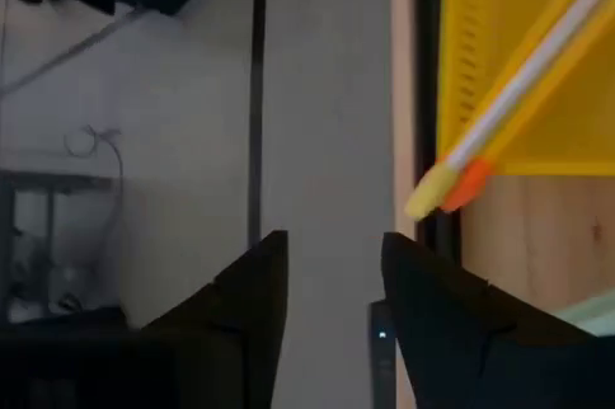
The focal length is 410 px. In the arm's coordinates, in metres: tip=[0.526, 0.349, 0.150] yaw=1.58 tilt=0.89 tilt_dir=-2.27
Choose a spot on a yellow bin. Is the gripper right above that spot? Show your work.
Yellow bin: pixel (609, 118)
Where the gripper would land: (514, 257)
Offset right in the image ≈ 0.050 m
Offset up in the image ≈ 0.058 m
Image right, in the arm's axes = (cos(yaw), sin(yaw)) = (cos(1.58), sin(1.58)) = (-0.009, 1.000)
Image up, in the arm's axes = (-sin(yaw), cos(yaw)) = (-1.000, -0.009)
Move = offset right × image right + offset up × image up = 0.050 × (-0.009, 1.000) + 0.058 × (-1.000, -0.009) = (-0.058, 0.049) m
Target = tip + move = (0.526, 0.349) + (-0.058, 0.049) = (0.468, 0.398) m
Distance to move = √((-0.058)² + 0.049²) = 0.076 m
Lined up (within 0.02 m)? 0.076 ≥ 0.02, so no
